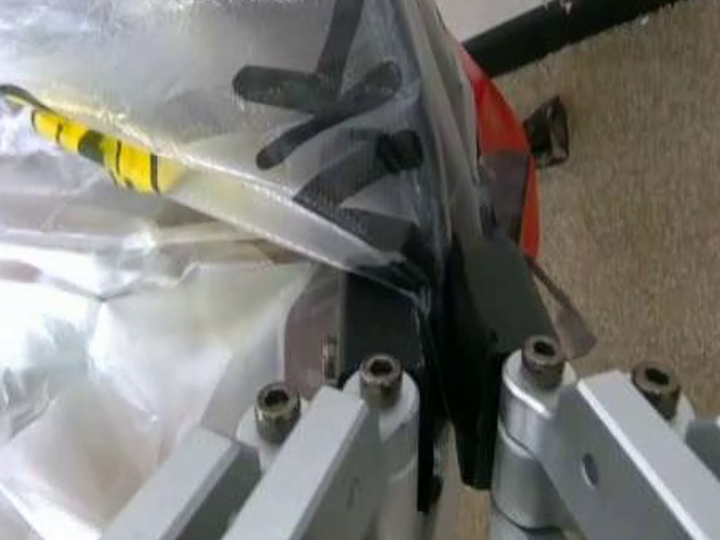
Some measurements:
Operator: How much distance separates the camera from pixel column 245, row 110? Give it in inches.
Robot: 4.6 inches
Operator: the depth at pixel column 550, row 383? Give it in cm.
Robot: 8.9 centimetres
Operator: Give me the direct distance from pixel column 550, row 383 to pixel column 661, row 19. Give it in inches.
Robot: 18.1 inches
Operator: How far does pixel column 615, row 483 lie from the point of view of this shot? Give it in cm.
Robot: 7.2 centimetres
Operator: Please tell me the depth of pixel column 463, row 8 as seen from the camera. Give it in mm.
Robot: 458 millimetres
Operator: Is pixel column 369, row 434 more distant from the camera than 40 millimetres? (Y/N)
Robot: Y
